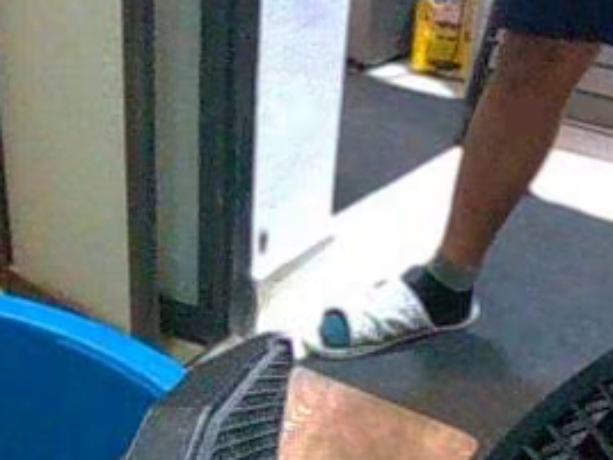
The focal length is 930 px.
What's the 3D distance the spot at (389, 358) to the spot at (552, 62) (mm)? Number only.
448

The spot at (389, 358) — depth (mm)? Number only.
1242

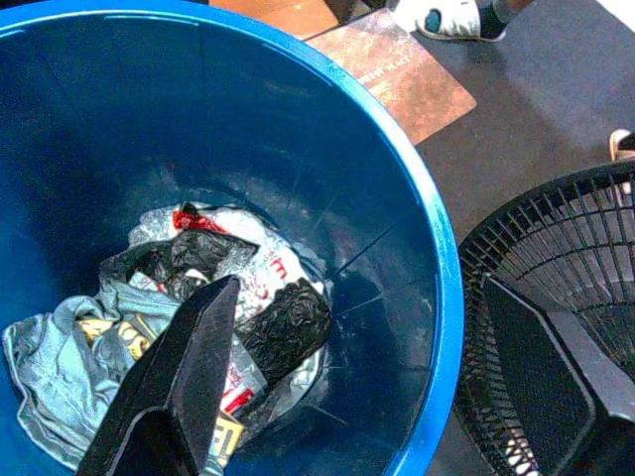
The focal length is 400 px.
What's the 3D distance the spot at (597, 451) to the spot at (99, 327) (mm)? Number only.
365

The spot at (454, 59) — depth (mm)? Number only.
1048

